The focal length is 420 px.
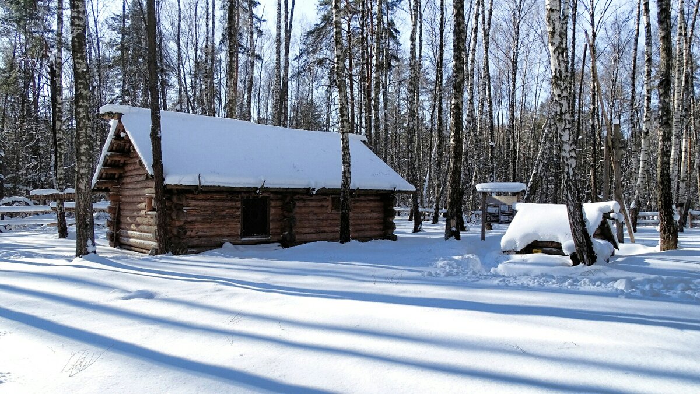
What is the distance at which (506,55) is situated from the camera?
93.2 feet

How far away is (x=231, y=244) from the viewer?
12.4m

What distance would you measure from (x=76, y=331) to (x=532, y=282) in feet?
21.0

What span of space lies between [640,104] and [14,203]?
3592 cm

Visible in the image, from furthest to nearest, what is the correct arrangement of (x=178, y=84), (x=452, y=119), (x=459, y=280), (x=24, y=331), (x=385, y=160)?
1. (x=178, y=84)
2. (x=385, y=160)
3. (x=452, y=119)
4. (x=459, y=280)
5. (x=24, y=331)

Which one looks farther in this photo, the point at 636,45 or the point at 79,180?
the point at 636,45

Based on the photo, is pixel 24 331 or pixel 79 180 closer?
pixel 24 331

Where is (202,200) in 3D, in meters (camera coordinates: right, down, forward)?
(-4.26, 0.11, 12.05)

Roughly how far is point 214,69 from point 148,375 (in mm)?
31796

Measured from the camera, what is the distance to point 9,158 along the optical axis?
3064 centimetres

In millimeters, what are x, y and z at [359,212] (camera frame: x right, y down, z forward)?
(329, 563, 15242)

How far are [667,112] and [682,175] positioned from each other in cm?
1076

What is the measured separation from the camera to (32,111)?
28234mm

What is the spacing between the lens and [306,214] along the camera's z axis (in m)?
13.9

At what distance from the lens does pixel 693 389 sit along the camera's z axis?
304 centimetres

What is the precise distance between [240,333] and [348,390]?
1.74 metres

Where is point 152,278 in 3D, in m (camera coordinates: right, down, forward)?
(-3.55, 1.46, 7.52)

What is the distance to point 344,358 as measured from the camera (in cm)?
373

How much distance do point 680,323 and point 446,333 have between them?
2.56m

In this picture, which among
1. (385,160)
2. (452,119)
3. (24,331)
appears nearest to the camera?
(24,331)

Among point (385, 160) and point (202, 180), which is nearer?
point (202, 180)

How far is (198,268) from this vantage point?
8758 millimetres

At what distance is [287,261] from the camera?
30.8 feet
